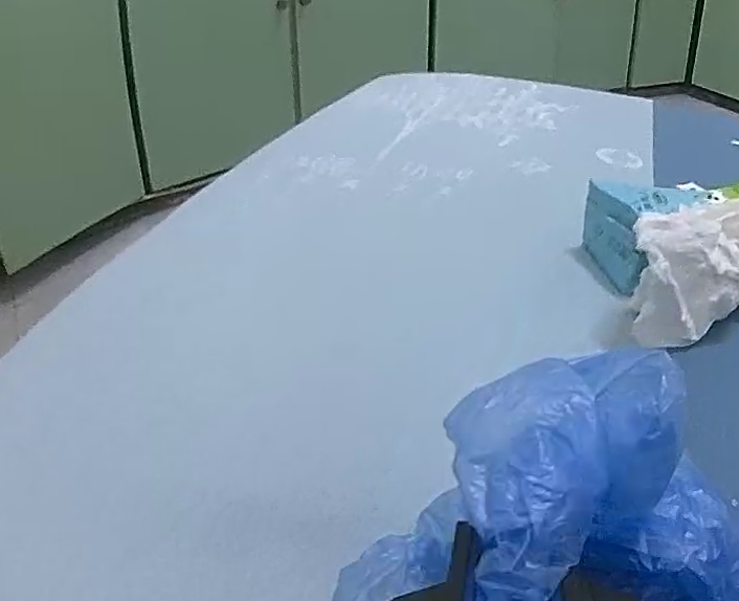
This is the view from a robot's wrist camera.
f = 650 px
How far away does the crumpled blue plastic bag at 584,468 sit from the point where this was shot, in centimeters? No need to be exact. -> 10 cm
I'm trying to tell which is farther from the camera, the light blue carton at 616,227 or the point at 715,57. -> the point at 715,57
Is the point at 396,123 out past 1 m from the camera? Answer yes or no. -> no
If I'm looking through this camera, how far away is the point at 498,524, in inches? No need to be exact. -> 4 in
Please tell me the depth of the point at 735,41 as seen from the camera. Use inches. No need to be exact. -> 84 in
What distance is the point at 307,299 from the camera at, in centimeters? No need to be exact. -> 27 cm
